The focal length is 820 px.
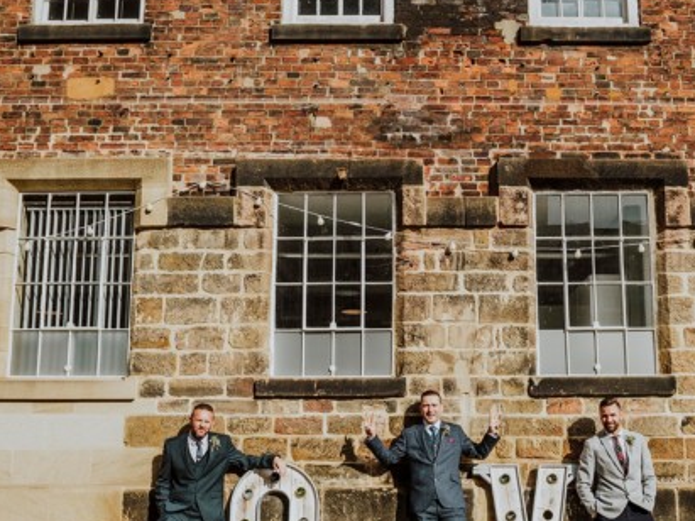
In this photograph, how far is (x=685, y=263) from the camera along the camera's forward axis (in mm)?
7893

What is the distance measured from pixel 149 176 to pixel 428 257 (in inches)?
114

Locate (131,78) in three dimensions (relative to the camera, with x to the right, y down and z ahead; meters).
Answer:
(-2.18, -1.84, 8.69)

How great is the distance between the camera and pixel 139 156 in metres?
8.51

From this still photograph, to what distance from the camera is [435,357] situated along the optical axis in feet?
25.6

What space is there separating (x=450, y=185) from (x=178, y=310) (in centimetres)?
295

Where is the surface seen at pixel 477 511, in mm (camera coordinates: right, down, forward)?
(1200, 2316, 7379)

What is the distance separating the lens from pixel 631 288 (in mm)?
8034

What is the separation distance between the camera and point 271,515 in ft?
24.6

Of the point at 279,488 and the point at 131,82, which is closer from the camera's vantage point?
the point at 279,488

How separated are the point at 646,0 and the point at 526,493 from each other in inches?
205

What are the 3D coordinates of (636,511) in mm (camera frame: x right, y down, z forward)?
(2566, 2229, 7002)

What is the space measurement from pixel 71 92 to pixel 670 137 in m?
6.11

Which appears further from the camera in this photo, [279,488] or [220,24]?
[220,24]

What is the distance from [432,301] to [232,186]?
7.58 feet

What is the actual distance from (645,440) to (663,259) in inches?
72.9

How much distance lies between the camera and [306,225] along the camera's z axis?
840cm

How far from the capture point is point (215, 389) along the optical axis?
312 inches

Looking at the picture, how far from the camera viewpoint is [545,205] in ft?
27.1

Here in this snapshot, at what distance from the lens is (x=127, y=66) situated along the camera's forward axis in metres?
8.72
